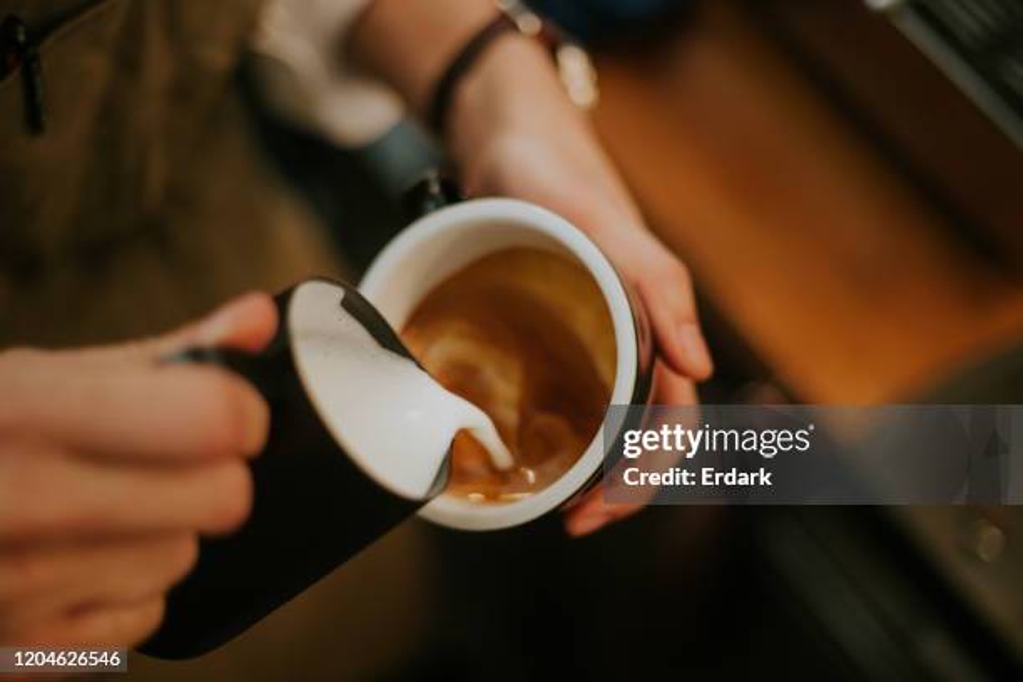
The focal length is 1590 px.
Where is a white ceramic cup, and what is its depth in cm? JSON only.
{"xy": [467, 246], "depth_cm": 47.5}
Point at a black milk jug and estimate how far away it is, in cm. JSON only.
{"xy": [305, 470], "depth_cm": 38.0}
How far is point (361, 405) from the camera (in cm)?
39.5
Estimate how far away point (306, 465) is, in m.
0.379
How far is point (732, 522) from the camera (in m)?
0.699
